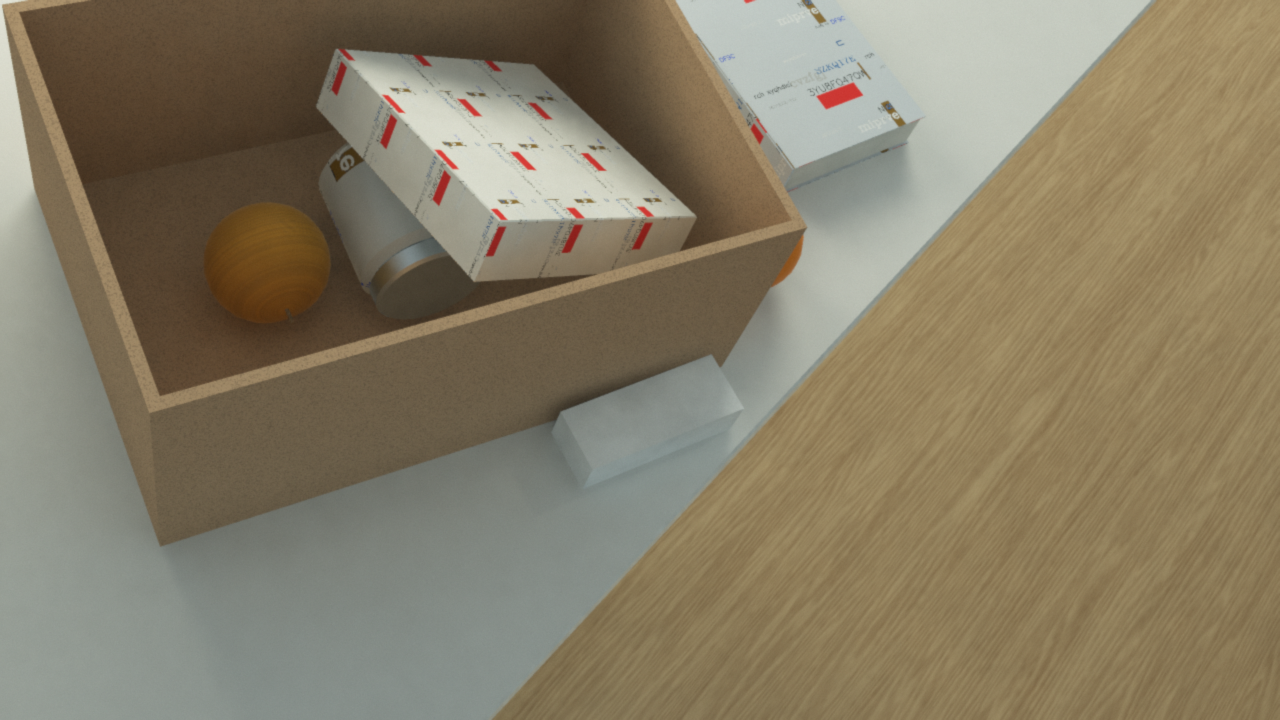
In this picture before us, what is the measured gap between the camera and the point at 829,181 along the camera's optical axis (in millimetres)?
1096

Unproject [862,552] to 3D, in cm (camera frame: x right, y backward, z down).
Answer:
(26.8, -175.0, 23.2)

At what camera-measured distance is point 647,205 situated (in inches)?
34.57

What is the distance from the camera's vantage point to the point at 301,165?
0.982 meters

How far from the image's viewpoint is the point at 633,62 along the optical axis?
0.968 metres

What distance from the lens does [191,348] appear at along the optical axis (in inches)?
35.29

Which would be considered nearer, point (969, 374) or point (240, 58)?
point (240, 58)

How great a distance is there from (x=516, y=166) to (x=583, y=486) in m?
0.208

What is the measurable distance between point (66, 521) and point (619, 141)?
17.32 inches

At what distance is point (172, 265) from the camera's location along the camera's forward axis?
0.921 m

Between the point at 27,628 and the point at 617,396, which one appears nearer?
the point at 27,628

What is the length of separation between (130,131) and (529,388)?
30.1 cm

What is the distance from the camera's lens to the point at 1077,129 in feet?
7.214

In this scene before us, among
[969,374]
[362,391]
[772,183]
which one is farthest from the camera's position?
[969,374]

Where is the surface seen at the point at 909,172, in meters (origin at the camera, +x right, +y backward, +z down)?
(0.208, -1.121, -0.144)

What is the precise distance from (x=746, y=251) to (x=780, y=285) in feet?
0.662

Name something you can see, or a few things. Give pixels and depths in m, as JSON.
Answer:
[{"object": "box", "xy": [501, 165], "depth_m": 0.837}]

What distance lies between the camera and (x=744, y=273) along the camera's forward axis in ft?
2.842
